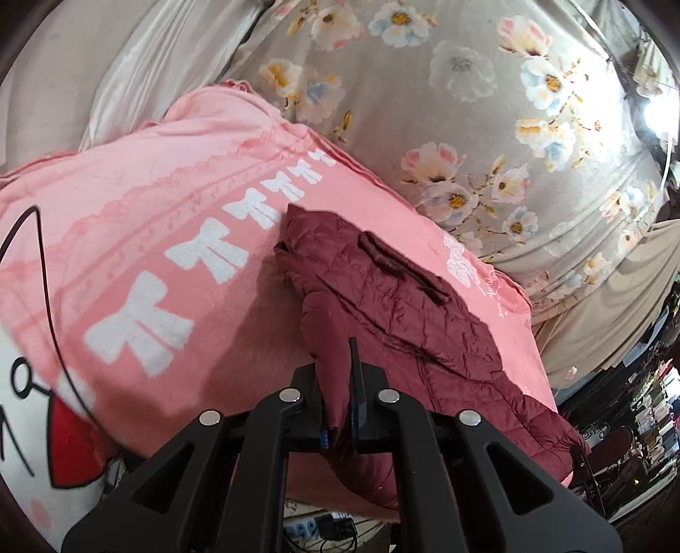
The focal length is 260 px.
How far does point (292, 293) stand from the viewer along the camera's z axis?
1.172ft

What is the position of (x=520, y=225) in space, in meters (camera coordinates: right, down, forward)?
(0.730, -0.204, 0.861)

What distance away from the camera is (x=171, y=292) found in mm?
244

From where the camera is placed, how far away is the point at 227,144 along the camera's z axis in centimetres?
53.8

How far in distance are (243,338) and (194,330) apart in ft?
0.183

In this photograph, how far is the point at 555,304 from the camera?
914 millimetres

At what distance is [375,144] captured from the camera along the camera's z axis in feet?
2.545

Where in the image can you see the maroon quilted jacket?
(407, 306)

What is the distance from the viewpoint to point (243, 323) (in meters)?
0.281

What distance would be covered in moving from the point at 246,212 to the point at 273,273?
0.453ft

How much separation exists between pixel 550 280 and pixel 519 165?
58.5 centimetres

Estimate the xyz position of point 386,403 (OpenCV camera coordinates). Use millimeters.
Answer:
(14, 39, 73)

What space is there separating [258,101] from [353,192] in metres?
0.427

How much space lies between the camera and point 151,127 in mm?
408

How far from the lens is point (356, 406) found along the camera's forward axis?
0.075 meters

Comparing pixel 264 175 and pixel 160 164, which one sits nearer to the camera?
pixel 160 164

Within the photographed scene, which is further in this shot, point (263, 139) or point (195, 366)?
point (263, 139)

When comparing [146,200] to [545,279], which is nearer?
[146,200]
